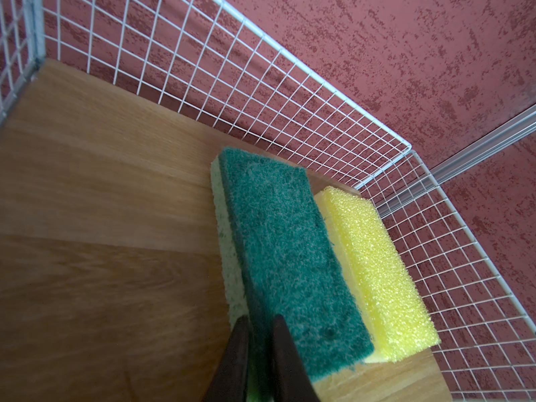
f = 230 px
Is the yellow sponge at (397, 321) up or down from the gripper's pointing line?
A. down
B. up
A
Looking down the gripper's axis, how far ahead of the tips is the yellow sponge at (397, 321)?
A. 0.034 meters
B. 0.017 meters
A
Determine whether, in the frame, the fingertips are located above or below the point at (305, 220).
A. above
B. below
B
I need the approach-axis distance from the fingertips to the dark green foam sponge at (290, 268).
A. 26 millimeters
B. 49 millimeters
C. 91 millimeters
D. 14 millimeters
A
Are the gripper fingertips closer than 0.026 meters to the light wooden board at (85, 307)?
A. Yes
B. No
B
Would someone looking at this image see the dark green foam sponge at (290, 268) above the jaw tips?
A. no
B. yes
B
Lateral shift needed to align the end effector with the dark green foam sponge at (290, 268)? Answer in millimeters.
16 millimeters right
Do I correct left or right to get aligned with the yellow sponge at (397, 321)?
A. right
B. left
A
